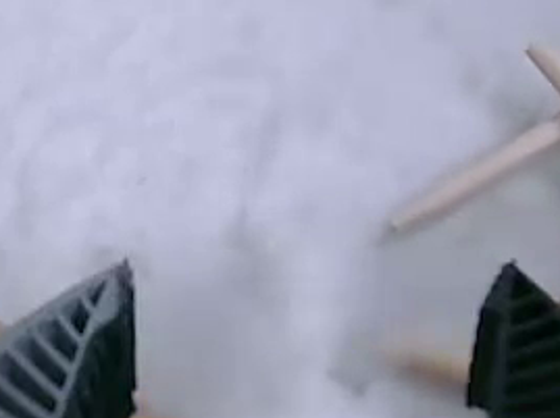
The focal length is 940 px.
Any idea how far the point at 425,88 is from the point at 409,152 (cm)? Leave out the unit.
1.4
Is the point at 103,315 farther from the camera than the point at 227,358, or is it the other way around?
point at 227,358
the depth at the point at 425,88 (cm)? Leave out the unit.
19.1
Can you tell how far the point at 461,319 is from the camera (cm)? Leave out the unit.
17.9
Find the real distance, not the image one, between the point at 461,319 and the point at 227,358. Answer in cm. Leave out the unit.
4.3
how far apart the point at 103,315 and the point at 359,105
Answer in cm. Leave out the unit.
9.0
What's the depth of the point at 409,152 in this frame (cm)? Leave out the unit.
18.8
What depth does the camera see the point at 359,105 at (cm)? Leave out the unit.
19.1
